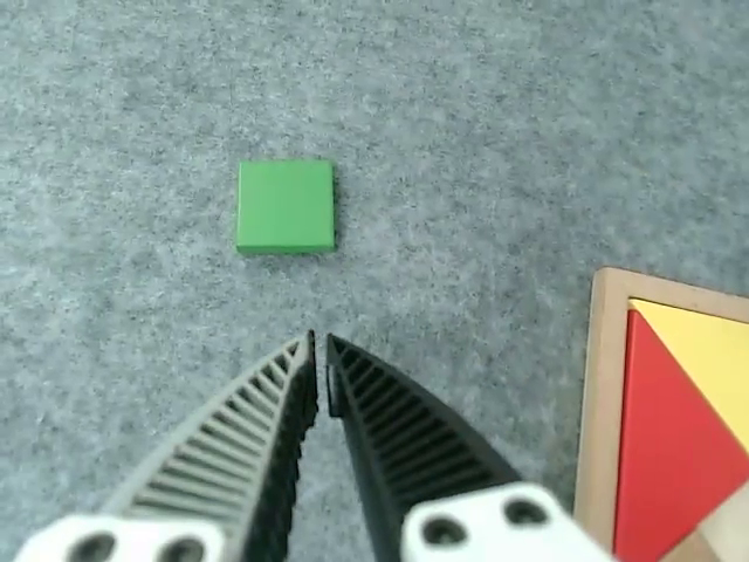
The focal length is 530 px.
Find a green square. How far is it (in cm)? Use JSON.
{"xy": [283, 207], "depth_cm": 19.1}
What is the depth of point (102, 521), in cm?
7.3
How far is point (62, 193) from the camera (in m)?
0.197
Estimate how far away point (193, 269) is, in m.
0.191
